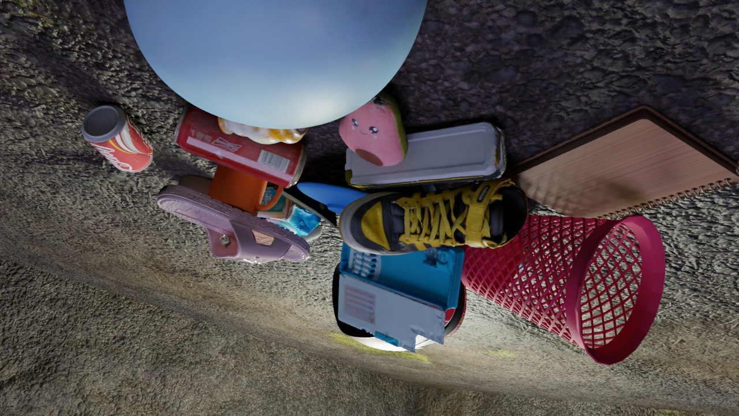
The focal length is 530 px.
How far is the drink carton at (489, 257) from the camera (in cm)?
91.9
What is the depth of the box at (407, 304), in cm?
83.7
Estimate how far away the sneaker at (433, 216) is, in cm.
66.1
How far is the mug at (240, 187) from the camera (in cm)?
79.4
